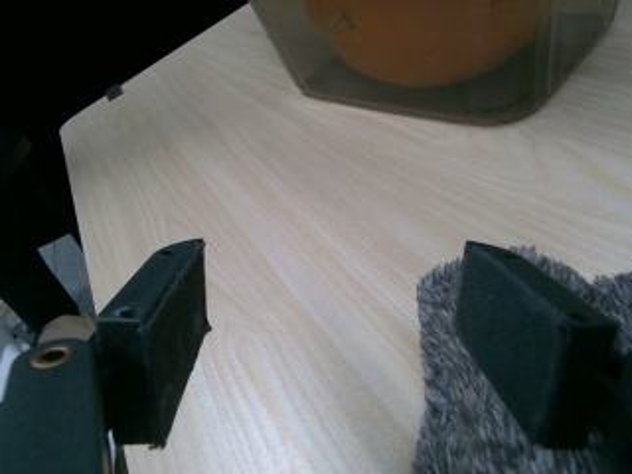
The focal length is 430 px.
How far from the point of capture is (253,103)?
380 millimetres

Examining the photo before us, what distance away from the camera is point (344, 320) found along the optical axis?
19.7cm

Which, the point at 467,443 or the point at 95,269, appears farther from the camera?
the point at 95,269

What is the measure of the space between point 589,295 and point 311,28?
0.23 metres

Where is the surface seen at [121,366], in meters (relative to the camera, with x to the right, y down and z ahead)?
(-0.032, 0.021, 0.068)

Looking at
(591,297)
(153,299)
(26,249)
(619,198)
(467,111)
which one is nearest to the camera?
(153,299)

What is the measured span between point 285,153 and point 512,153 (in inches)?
5.80

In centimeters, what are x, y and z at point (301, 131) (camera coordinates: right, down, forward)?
(-1.2, -7.9, 32.0)

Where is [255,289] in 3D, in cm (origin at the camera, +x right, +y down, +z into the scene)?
(-3.3, 2.8, 22.9)

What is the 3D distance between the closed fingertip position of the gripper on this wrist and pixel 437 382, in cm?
7.5

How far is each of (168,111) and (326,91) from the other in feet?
0.66

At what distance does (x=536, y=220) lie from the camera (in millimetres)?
198

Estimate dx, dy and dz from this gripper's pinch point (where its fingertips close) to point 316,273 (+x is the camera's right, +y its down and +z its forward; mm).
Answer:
(-2, 12, 109)

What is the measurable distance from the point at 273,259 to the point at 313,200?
1.85 inches

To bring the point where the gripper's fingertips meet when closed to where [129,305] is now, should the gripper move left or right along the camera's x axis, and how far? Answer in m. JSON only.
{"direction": "left", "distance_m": 0.034}

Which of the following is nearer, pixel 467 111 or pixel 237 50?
pixel 467 111

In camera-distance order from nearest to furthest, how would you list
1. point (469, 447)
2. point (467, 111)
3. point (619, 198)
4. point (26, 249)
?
point (469, 447) < point (619, 198) < point (467, 111) < point (26, 249)

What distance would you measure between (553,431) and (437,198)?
0.564 feet

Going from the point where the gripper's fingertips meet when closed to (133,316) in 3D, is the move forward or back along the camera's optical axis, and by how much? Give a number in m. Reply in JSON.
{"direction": "back", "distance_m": 0.044}

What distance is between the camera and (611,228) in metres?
0.18

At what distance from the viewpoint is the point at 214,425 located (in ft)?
0.60

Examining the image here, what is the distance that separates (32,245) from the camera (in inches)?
18.34

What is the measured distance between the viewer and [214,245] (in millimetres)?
266

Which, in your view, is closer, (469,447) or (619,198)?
(469,447)

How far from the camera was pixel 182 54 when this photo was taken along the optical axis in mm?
555

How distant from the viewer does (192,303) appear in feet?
0.30

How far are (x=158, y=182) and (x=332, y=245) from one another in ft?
0.62
